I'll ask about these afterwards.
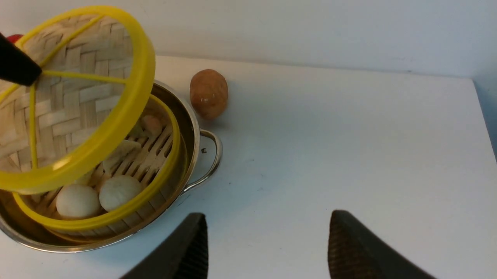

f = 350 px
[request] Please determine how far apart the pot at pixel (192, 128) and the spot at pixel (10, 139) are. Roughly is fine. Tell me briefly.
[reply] Just about 21 centimetres.
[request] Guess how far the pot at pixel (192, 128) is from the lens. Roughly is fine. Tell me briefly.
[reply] 49 centimetres, roughly.
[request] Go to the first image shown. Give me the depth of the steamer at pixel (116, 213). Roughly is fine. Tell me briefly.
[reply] It's roughly 41 centimetres from the lens.
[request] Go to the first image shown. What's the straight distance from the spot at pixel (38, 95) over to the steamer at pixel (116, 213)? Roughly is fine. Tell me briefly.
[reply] Roughly 15 centimetres in a straight line.
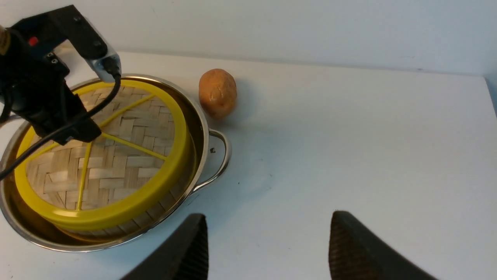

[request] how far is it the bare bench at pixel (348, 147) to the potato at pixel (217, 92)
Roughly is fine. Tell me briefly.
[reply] Roughly 22 centimetres.
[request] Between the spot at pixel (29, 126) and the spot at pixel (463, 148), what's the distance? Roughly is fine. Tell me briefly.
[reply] It comes to 64 centimetres.
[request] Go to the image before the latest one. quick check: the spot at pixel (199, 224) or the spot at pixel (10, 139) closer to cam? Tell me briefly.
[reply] The spot at pixel (199, 224), it seems.
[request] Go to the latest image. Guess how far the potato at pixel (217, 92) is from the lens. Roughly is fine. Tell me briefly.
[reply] Estimated at 54 centimetres.
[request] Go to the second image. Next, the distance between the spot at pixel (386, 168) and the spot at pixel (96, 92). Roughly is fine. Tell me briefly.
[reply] I'd say 43 centimetres.
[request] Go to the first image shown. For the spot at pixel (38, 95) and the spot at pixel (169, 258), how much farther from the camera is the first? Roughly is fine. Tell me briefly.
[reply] Estimated 26 centimetres.
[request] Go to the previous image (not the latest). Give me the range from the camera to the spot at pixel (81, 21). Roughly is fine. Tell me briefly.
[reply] Approximately 39 centimetres.
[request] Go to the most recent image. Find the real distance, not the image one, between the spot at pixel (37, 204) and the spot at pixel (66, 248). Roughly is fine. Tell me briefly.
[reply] Around 6 centimetres.
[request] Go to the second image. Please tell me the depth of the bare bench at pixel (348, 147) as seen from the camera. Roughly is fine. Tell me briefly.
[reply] The camera is 55 centimetres from the bare bench at pixel (348, 147).
